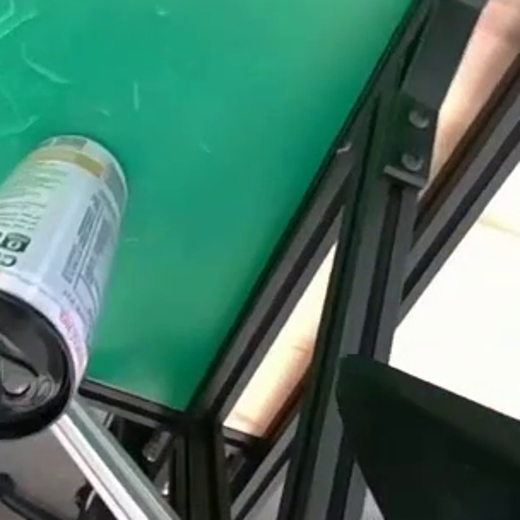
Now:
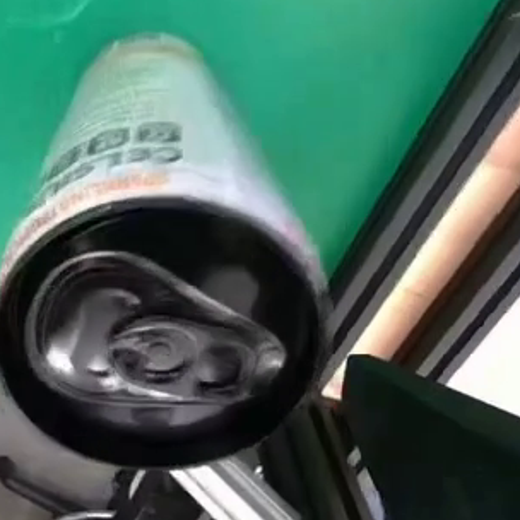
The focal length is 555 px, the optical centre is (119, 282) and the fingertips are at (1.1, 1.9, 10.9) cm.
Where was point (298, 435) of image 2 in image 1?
[193, 458]
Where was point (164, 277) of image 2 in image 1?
out of view
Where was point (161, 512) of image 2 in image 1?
out of view
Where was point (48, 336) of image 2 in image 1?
out of view
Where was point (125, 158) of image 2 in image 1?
out of view
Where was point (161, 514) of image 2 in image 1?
out of view
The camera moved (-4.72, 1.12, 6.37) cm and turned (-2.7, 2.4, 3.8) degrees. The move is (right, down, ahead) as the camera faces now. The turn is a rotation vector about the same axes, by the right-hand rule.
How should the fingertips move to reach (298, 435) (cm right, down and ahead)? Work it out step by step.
In image 1: (193, 458)
Lens distortion: small
Corrected for the turn = (193, 458) rotated by (2.7, -2.4, -3.8) degrees = (179, 424)
Parallax in x = 179 − 298 = -119 px
Pixels from centre = 179 − 119 = 60 px
Depth = (focal length × move right − pixels from centre × move ahead) ÷ parallax = (555 × (-4.72) − 60 × 6.37) ÷ (-119) = (-2619.6 − 382.2) ÷ (-119) = -3001.8 ÷ (-119) = 25.2 cm
Right of the camera = (x − centre x) × depth ÷ focal length = (298 − 119) × 25.2 ÷ 555 = 8.1 cm
Down from the camera = (y − centre y) × depth ÷ focal length = (435 − 282) × 25.2 ÷ 555 = 6.9 cm
Offset = (right, down, depth) − fingertips = (8.1, 6.9, 25.2) − (1.1, 1.9, 10.9) = (7.0, 5.0, 14.3) cm
Would the fingertips close on that exact spot? no
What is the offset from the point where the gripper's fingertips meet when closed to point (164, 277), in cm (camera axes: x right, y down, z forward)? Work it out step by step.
In image 1: out of view, so can't triangulate
Estimated depth ≈ 8.5 cm
Right of the camera = (x − centre x) × depth ÷ focal length = (164 − 119) × 8.5 ÷ 555 = 0.7 cm
Down from the camera = (y − centre y) × depth ÷ focal length = (277 − 282) × 8.5 ÷ 555 = -0.1 cm
Offset = (right, down, depth) − fingertips = (0.7, -0.1, 8.5) − (1.1, 1.9, 10.9) = (-0.4, -2.0, -2.4) cm
Would the fingertips close on that exact spot? no
